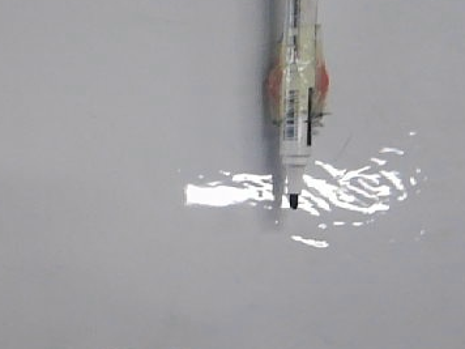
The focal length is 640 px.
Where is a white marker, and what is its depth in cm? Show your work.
Position in the image: (298, 59)
Endpoints: (282, 67), (316, 68)
Apparent size = sqrt((316 - 282)^2 + (68 - 67)^2) = 34 px
Actual size: about 1.5 cm
Distance = focal length * actual size / apparent size = 640 * 1.5 / 34 = 28.2 cm
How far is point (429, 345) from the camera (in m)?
0.330
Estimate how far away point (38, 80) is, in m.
0.322
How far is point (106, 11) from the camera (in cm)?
32.2
